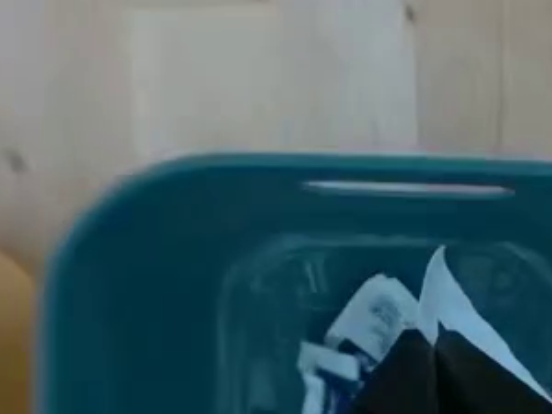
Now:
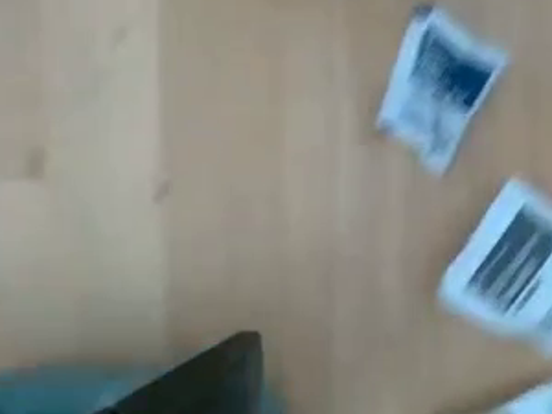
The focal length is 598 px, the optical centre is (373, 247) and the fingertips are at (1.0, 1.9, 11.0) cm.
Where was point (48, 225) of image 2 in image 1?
[271, 54]
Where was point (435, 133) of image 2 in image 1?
out of view
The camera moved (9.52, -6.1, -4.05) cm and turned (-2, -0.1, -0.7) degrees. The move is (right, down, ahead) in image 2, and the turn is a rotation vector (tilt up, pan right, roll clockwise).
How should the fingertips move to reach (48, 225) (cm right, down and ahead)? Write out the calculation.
Match in image 1: (271, 54)
Lens distortion: small
With the camera's turn undone = (271, 54) rotated by (2, 0.1, 0.7) degrees = (273, 29)
Disparity in x = 273 - 48 = 225 px
Pixels from centre = 273 - 373 = -100 px
Depth = (focal length · move right - pixels from centre · move ahead) / disparity = (598 · 9.52 - (-100) · (-4.05)) / 225 = (5692.96 - 405) / 225 = 5287.96 / 225 = 23.5 cm
Right of the camera = (x - centre x) · depth / focal length = (48 - 373) · 23.5 / 598 = -12.8 cm
Down from the camera = (y - centre y) · depth / focal length = (225 - 247) · 23.5 / 598 = -0.9 cm
From the fingertips = (right, down, depth) - fingertips = (-12.8, -0.9, 23.5) - (1.0, 1.9, 11.0) = (-13.8, -2.8, 12.5) cm
If I closed now, would that point be between the fingertips? no
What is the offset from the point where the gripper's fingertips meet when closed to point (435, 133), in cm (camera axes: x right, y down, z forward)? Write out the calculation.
Match in image 1: out of view, so can't triangulate
Depth by eye ≈ 22.1 cm
Right of the camera = (x - centre x) · depth / focal length = (435 - 373) · 22.1 / 598 = 2.3 cm
Down from the camera = (y - centre y) · depth / focal length = (133 - 247) · 22.1 / 598 = -4.2 cm
From the fingertips = (right, down, depth) - fingertips = (2.3, -4.2, 22.1) - (1.0, 1.9, 11.0) = (1.3, -6.1, 11.1) cm
If I closed now, would that point be between the fingertips? no
